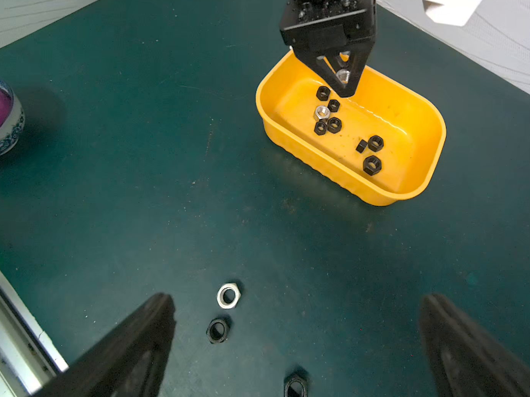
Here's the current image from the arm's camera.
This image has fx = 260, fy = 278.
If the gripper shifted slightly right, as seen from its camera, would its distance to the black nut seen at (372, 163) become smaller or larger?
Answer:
smaller
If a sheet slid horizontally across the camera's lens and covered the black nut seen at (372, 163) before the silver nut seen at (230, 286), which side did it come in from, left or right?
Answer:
right
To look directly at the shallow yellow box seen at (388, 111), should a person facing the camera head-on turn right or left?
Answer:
left
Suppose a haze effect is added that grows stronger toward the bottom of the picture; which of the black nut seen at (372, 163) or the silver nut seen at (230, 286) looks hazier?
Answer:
the silver nut
